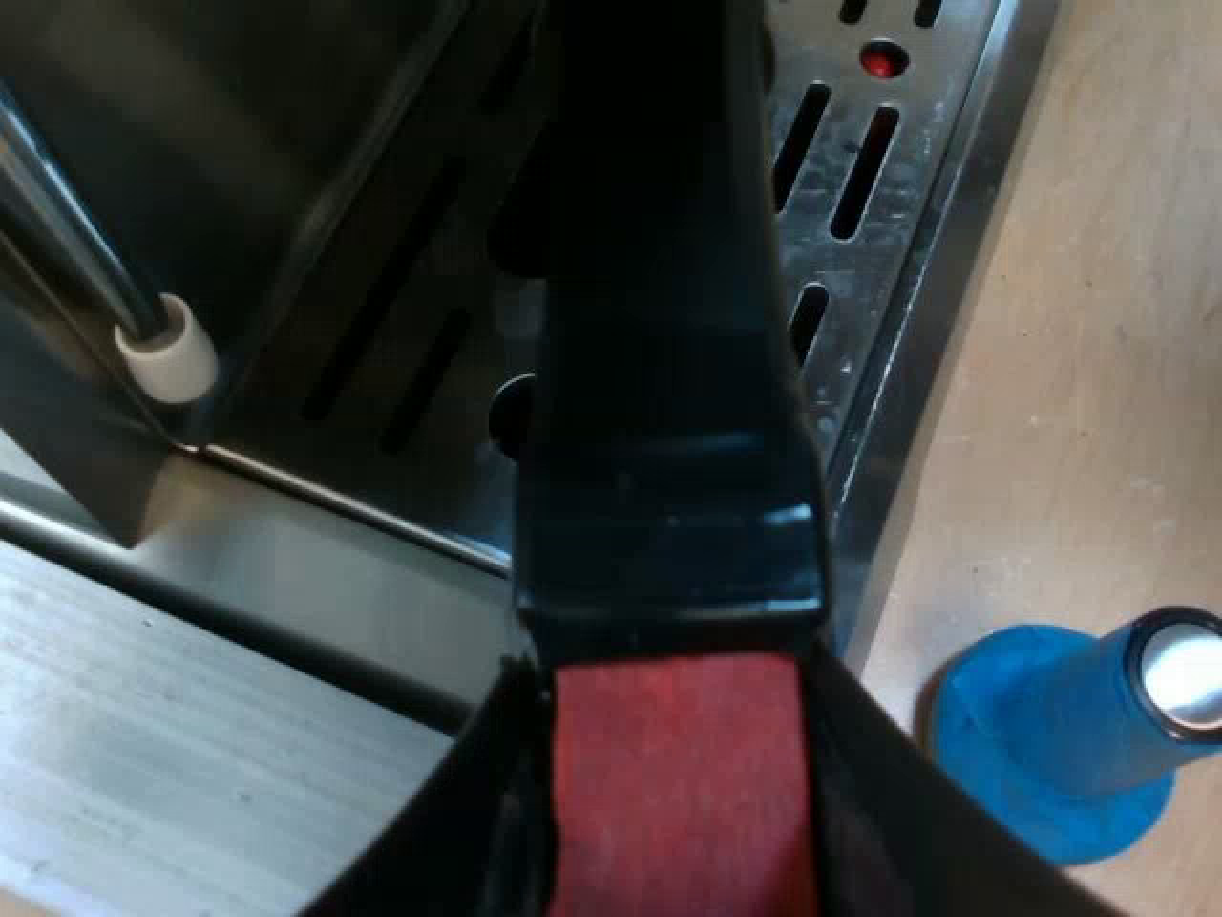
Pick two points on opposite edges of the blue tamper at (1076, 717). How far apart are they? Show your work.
Physical size ≈ 4.9 cm
Edges: (1065, 627), (1094, 862)
Apparent size = √((1094 - 1065)² + (862 - 627)²) = 237 px
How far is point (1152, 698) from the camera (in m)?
0.192
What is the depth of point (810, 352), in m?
0.228
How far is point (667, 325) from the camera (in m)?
0.104
